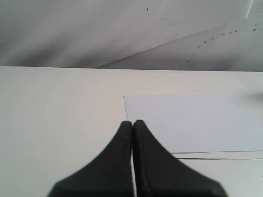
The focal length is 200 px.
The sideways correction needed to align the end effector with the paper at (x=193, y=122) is 6 inches to the right.
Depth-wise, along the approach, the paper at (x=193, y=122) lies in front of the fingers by 12 inches.
